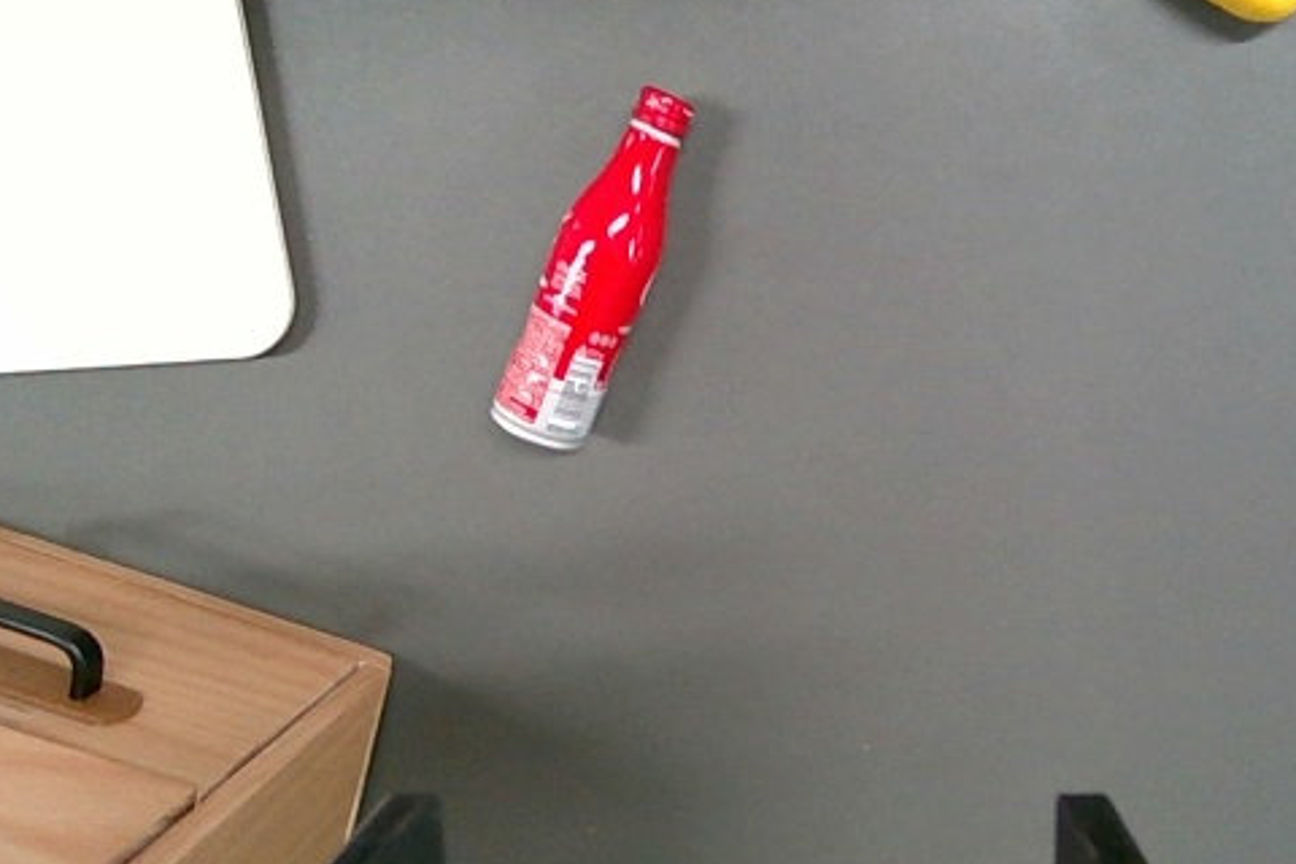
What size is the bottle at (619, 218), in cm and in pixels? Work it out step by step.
Physical span ≈ 18.5 cm
Edges: (535, 440), (668, 92)
Span in pixels = √((668 - 535)² + (440 - 92)²) = 373 px
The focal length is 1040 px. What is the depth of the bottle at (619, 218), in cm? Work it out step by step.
Distance = focal length × physical span / span in pixels = 1040 × 18.5 / 373 = 51.6 cm
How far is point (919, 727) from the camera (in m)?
0.609
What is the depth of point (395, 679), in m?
0.619
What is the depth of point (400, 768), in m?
0.633
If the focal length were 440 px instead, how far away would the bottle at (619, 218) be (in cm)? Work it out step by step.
Distance = focal length × physical span / span in pixels = 440 × 18.5 / 373 = 21.8 cm
